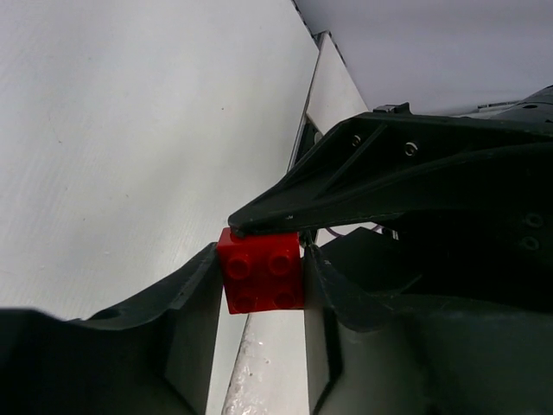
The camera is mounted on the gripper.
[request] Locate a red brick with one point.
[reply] x=261, y=272
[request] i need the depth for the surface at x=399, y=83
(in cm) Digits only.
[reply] 69.7
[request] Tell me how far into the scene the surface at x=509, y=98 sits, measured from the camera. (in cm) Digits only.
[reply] 66.1
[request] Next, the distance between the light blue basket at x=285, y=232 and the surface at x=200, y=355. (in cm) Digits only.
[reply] not visible
